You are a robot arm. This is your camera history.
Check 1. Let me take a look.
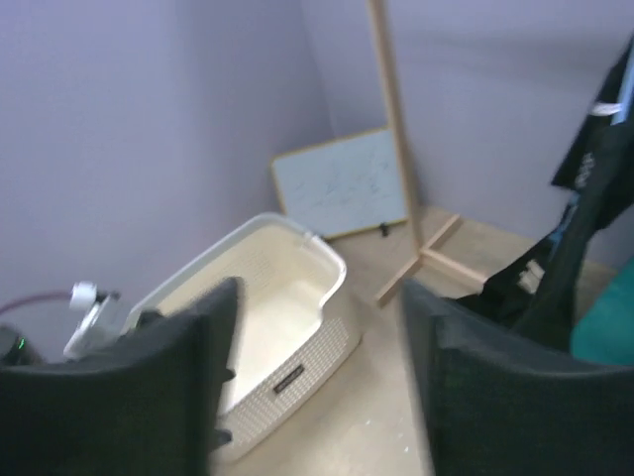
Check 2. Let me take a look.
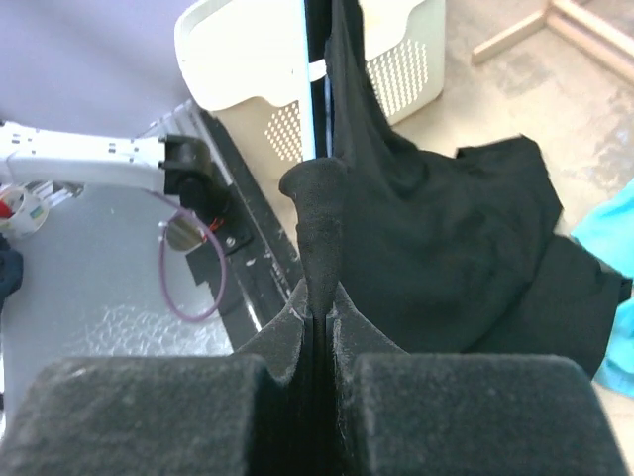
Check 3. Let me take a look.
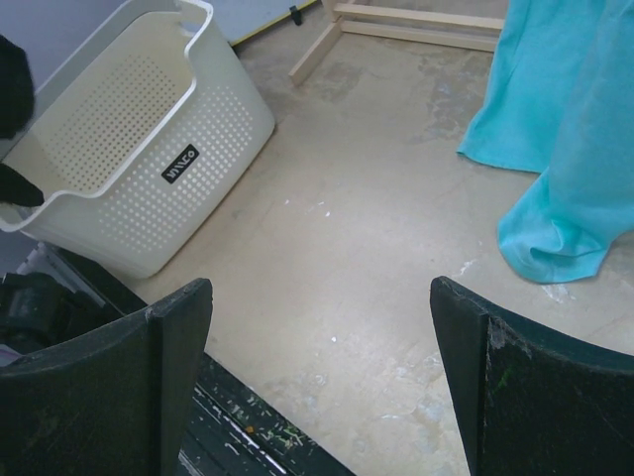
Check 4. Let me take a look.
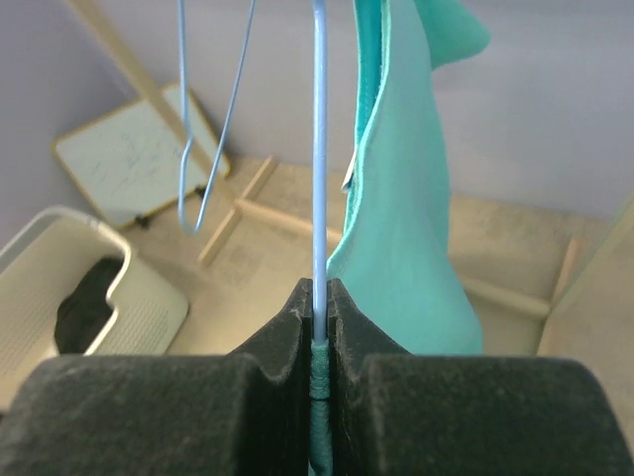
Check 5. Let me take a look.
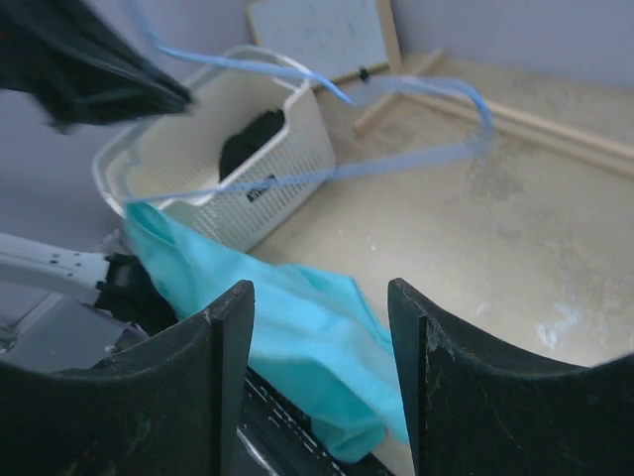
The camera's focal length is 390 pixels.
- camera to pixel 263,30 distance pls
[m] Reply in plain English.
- Looks like 0.867 meters.
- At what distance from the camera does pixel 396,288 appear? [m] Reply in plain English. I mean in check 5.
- Roughly 0.128 meters.
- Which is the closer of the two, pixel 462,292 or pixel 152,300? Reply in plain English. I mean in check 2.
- Pixel 462,292 is in front.
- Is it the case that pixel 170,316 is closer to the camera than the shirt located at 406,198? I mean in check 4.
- Nope
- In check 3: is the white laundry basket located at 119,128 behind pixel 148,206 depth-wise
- Yep
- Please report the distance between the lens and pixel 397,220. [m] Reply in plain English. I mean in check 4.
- Somewhere near 0.199 meters.
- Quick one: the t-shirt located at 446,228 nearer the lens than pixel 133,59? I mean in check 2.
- Yep
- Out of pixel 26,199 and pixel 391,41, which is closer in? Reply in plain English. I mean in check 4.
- Pixel 391,41, it seems.
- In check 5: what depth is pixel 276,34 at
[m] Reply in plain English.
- Close to 0.869 meters.
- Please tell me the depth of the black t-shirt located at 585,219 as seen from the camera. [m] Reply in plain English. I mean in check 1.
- Depth: 0.270 meters.
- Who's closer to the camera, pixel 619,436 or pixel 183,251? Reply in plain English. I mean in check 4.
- That would be pixel 619,436.
